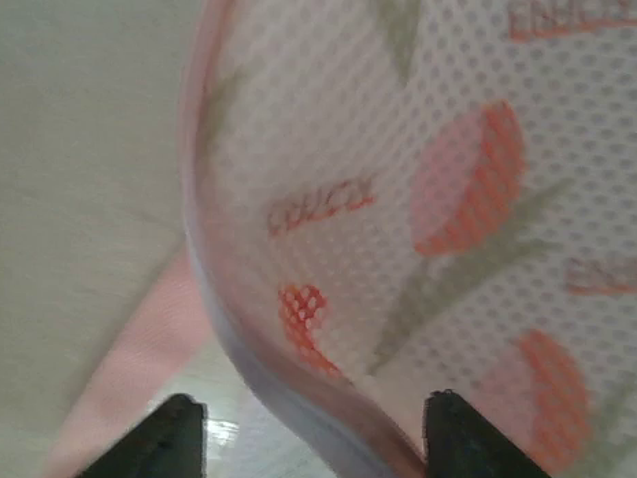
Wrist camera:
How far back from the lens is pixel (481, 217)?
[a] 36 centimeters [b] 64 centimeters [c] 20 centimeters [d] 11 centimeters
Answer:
[d]
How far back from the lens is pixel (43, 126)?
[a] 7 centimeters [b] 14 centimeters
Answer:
[b]
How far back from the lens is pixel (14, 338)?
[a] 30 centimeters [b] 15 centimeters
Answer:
[b]
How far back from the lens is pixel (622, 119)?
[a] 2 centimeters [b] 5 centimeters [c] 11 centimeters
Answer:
[c]
